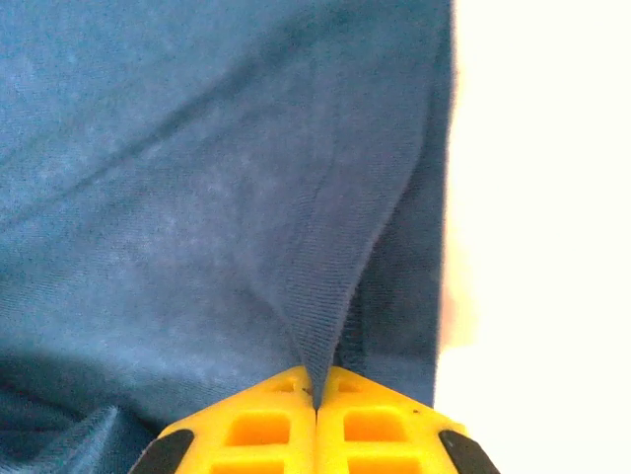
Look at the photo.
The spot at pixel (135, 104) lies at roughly 0.100 m from the camera.
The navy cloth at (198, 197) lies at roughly 0.106 m from the camera.
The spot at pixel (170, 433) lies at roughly 0.063 m from the camera.
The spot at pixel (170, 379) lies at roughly 0.118 m from the camera.
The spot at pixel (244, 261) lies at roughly 0.108 m from the camera.
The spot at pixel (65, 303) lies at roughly 0.117 m from the camera.
